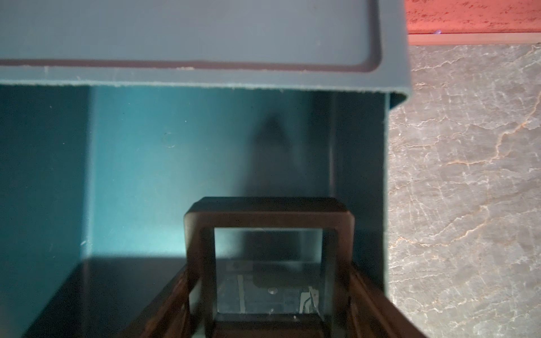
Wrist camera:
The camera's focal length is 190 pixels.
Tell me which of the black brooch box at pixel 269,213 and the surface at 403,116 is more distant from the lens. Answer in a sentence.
Of the black brooch box at pixel 269,213 and the surface at 403,116, the camera is farther from the surface at 403,116.
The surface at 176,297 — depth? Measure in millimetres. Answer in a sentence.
In this image, the depth of the surface at 176,297 is roughly 73 mm.
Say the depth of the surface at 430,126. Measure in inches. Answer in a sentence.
The distance from the camera to the surface at 430,126 is 11.8 in.
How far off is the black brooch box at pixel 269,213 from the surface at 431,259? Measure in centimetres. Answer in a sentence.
Measured in 3D, the distance from the surface at 431,259 to the black brooch box at pixel 269,213 is 32.9 cm.
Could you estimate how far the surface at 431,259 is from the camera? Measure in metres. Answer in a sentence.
From the lens, the surface at 431,259 is about 0.275 m away.
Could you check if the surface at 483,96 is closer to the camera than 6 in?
No.
